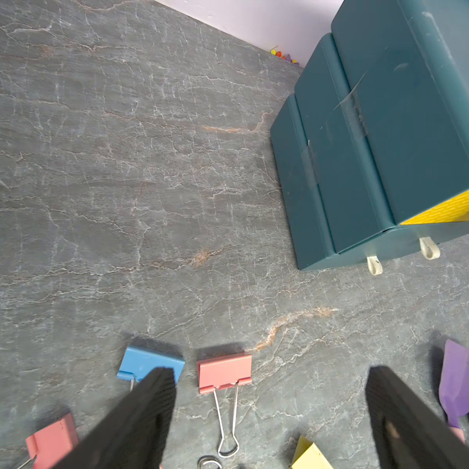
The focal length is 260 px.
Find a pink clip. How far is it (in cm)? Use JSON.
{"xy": [222, 372], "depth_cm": 25.0}
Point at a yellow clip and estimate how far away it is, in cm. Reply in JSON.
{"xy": [308, 450], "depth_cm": 25.2}
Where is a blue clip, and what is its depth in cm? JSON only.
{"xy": [142, 360], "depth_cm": 22.9}
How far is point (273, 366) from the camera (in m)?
0.286
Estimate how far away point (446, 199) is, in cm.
17.8
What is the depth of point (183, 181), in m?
0.317
